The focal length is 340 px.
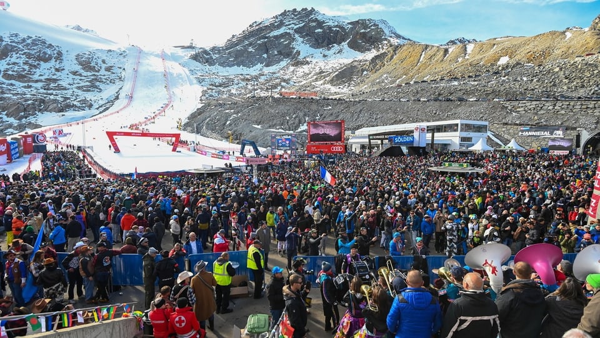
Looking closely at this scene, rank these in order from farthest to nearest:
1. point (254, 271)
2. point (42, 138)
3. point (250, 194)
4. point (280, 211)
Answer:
point (42, 138) > point (250, 194) > point (280, 211) > point (254, 271)

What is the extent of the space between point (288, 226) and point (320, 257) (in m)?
1.83

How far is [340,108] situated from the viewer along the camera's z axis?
70.3 meters

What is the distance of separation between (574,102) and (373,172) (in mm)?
42669

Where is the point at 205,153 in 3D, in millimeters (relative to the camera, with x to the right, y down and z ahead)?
(-12304, -2003, 44062)

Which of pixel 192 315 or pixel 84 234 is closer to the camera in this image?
pixel 192 315

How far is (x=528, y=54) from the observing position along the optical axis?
247 ft

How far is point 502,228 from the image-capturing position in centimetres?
862

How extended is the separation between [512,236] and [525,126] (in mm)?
47778

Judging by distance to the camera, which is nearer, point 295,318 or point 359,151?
point 295,318

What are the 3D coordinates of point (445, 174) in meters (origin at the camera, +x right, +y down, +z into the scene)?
(10.05, 0.41, 23.30)

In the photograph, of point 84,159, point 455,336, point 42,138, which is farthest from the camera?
point 42,138

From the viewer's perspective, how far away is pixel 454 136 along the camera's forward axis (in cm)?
4844

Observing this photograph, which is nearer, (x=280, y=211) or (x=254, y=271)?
(x=254, y=271)

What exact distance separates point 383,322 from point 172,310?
273 cm

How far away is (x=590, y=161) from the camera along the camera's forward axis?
22.4 m

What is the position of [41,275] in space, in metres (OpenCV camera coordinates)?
(-4.31, 1.77, 5.62)

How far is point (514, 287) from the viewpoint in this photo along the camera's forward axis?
3.31 meters

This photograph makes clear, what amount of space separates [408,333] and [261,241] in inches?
209

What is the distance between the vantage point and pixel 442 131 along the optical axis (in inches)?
1993

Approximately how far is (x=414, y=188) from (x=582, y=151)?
2646 cm

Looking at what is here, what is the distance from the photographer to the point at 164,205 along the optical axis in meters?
11.8

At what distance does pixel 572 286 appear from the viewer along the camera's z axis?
10.6 feet
